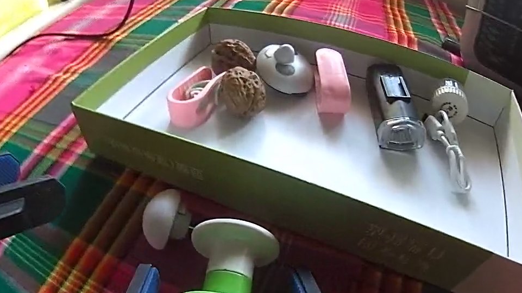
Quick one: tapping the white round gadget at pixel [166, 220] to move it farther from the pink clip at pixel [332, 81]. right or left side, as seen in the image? right
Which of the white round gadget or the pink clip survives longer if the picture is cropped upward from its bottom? the pink clip
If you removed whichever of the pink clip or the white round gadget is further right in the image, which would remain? the white round gadget
